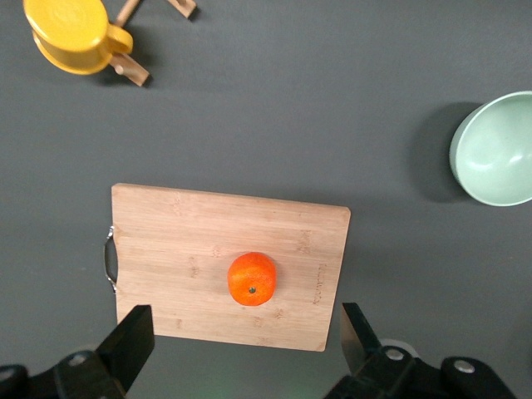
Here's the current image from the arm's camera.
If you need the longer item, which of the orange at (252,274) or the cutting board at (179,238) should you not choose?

the orange

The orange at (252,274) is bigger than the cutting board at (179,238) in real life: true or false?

false

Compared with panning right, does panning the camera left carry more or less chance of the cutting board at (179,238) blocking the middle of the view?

more

